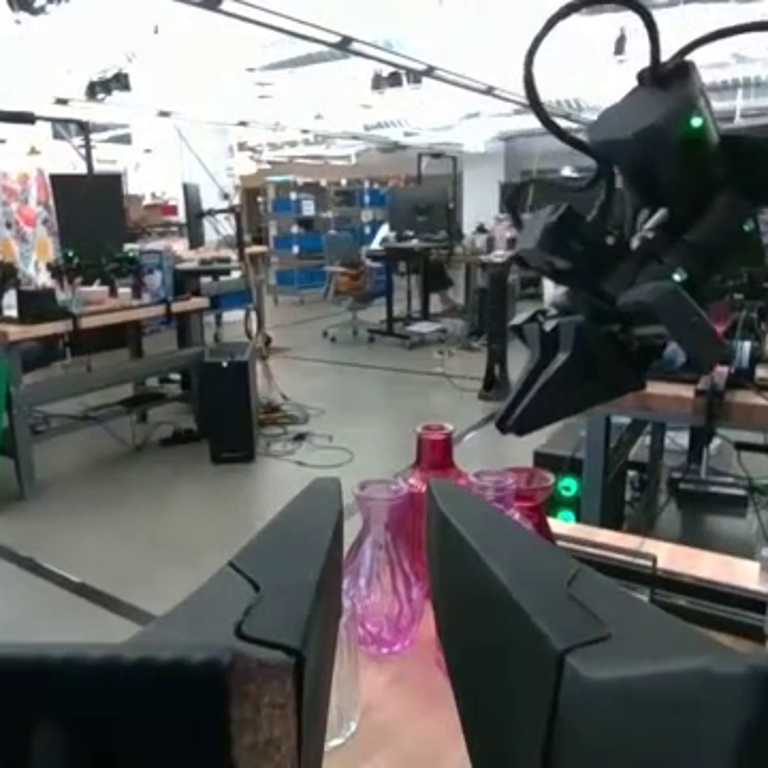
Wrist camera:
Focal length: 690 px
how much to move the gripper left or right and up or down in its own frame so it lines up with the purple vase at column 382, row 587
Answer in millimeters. Go 23 mm to the right and 213 mm down.
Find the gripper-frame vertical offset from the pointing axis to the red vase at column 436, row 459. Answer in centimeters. The up/down offset of the red vase at column 436, row 459 from the tool axis, in gripper coordinates, is 16.6 cm down.
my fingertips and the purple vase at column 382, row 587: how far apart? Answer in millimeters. Looks like 348 mm.
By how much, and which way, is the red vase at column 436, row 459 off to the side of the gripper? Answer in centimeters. Just about 6.7 cm to the right.
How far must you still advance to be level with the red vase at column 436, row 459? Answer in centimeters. 36.5 cm forward.
